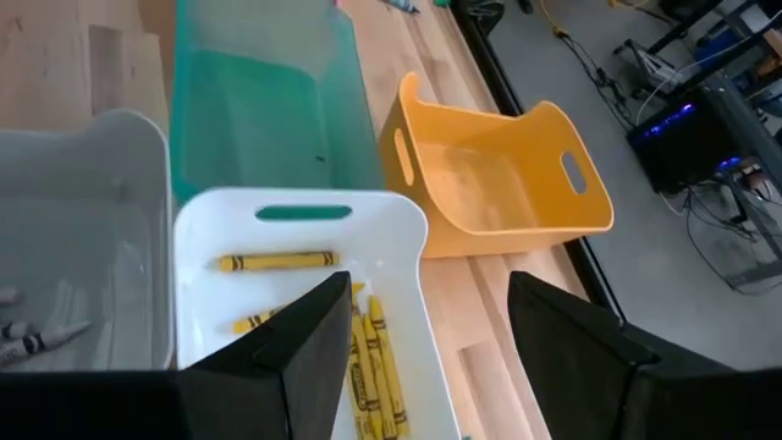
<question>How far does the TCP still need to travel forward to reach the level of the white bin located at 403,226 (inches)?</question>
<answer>5.5 inches</answer>
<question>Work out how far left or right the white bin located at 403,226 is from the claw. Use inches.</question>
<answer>left by 0.3 inches</answer>
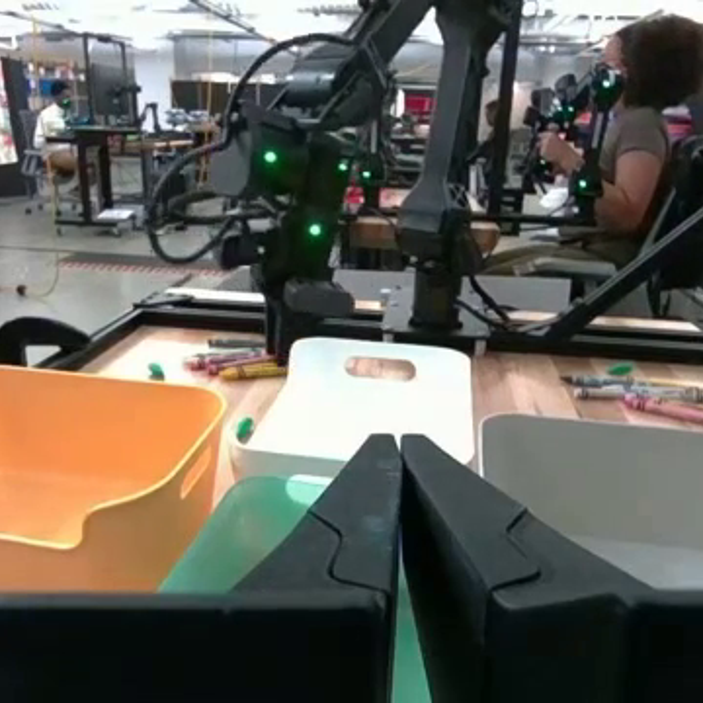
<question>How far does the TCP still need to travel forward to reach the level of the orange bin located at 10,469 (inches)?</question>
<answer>11.8 inches</answer>
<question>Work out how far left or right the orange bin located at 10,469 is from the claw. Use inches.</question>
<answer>left by 9.8 inches</answer>
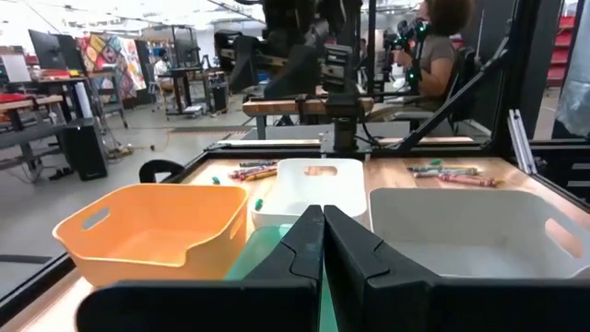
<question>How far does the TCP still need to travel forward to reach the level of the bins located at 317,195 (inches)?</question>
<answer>14.8 inches</answer>
